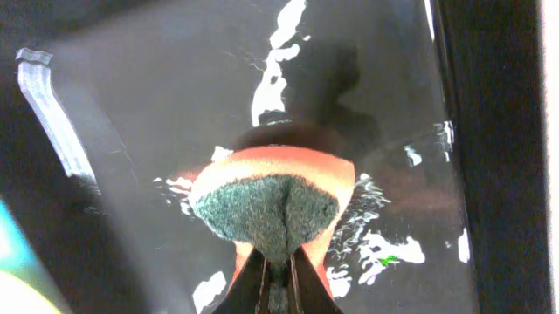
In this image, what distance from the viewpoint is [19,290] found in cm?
16.5

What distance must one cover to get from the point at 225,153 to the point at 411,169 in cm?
8.0

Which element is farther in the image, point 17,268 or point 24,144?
point 17,268

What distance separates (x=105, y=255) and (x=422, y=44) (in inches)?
6.69

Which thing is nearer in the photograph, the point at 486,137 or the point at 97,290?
the point at 486,137

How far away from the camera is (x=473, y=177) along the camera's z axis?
114 millimetres

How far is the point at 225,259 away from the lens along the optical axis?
143mm

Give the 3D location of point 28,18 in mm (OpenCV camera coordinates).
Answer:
(-101, -56, 114)

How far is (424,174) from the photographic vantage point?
0.12 meters

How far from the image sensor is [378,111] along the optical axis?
0.11 meters

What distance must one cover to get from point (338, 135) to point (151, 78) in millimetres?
82

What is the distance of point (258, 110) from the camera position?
119 mm

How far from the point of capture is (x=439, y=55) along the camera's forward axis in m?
0.10

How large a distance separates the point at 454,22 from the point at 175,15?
0.337ft

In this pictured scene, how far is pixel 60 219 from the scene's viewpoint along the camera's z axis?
5.00 inches

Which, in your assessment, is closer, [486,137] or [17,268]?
[486,137]

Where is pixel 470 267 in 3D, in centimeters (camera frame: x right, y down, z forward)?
(8.9, 5.1, 12.9)
